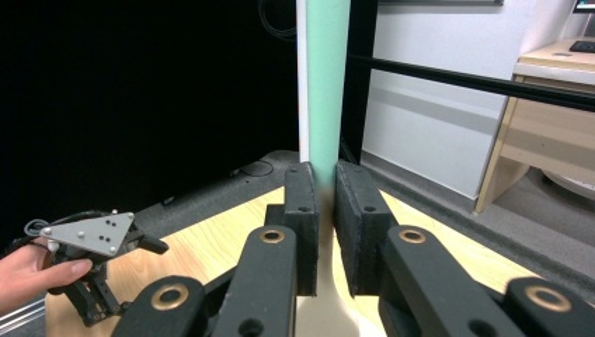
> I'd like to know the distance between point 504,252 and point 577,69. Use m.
Measured point to point, point 504,252 and point 577,69 are 0.73 m apart.
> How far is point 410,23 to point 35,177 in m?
Point 410,23 and point 35,177 are 1.77 m apart.
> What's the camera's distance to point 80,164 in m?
In camera coordinates, point 80,164 has a depth of 1.27 m.
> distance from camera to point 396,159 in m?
From the viewpoint of this photo, point 396,159 is 1.82 m away.
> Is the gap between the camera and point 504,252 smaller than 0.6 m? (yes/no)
No.
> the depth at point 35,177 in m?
The picture puts point 35,177 at a depth of 1.19 m.
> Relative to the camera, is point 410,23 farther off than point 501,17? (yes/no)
Yes.
